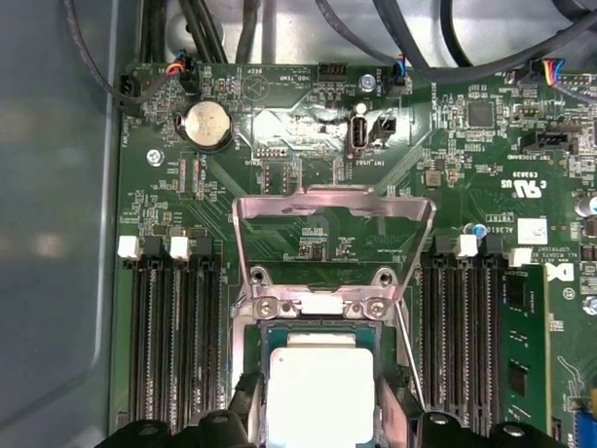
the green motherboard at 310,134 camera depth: 17.3cm.
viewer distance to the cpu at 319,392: 15.6cm.
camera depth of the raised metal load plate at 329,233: 17.0cm.
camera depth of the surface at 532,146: 16.8cm.
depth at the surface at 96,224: 15.8cm.
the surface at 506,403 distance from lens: 15.6cm.
